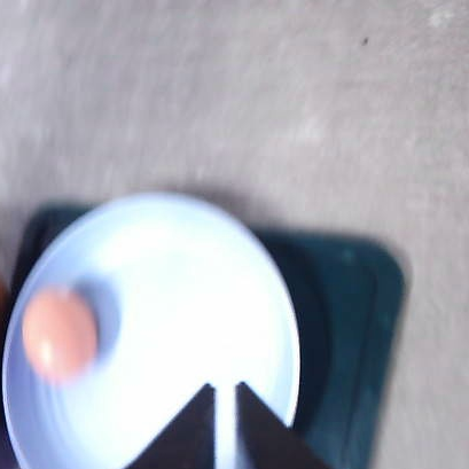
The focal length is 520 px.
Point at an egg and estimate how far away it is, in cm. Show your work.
Position in the image: (59, 323)
Edges: (59, 288), (59, 382)
Apparent span = 382 - 288 = 94 px
True span ≈ 5.5 cm
Depth = focal length × true span / apparent span = 520 × 5.5 / 94 = 30.4 cm
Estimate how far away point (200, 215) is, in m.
0.294
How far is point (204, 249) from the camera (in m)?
0.305
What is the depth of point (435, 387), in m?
0.258
